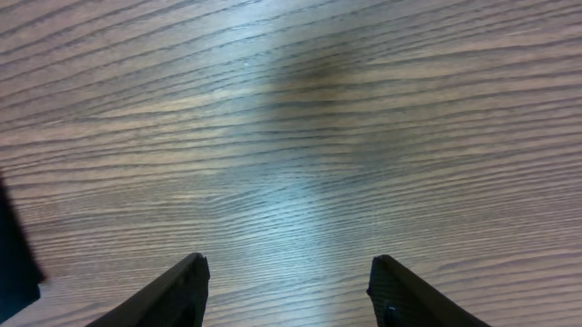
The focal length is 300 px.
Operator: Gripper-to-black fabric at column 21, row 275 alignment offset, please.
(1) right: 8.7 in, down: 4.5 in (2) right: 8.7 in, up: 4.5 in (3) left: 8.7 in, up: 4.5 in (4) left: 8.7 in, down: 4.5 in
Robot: 4
